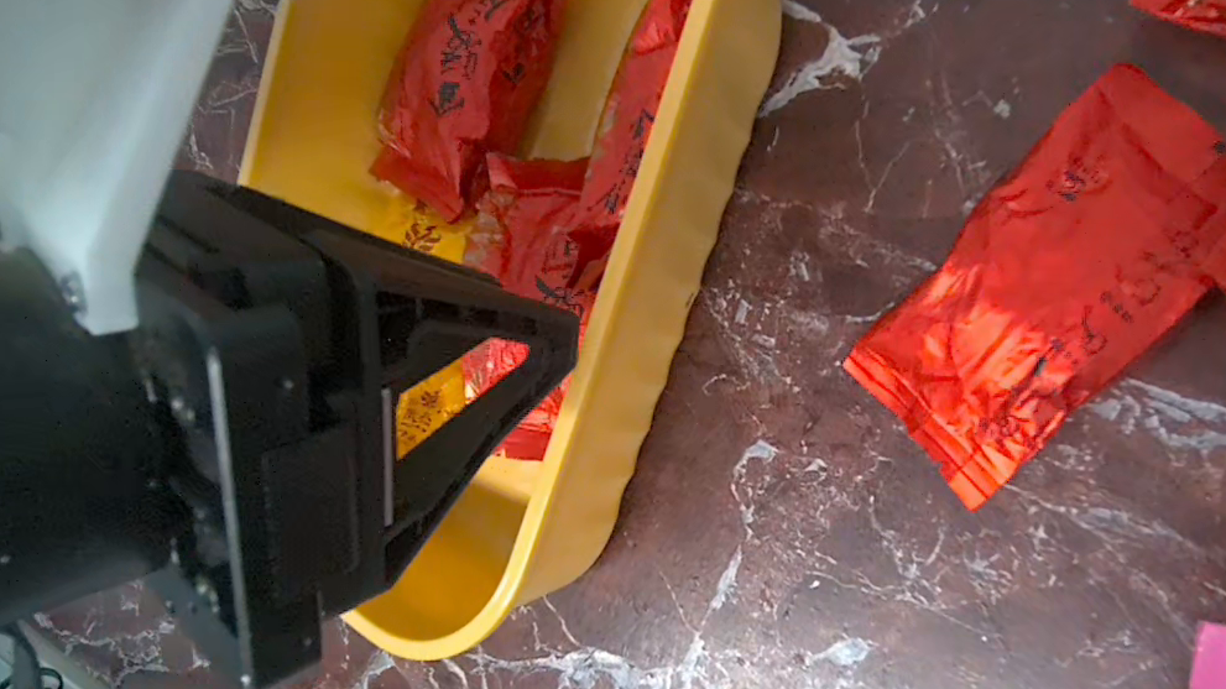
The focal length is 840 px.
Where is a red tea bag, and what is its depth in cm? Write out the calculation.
Position in the image: (474, 62)
Endpoints: (408, 34), (542, 89)
Apparent span = √((542 - 408)² + (89 - 34)²) = 145 px
Real span ≈ 4.9 cm
Distance = focal length · real span / apparent span = 840 · 4.9 / 145 = 28.4 cm
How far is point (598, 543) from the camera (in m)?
0.28
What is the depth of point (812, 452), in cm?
26.2
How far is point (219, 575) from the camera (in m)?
0.14
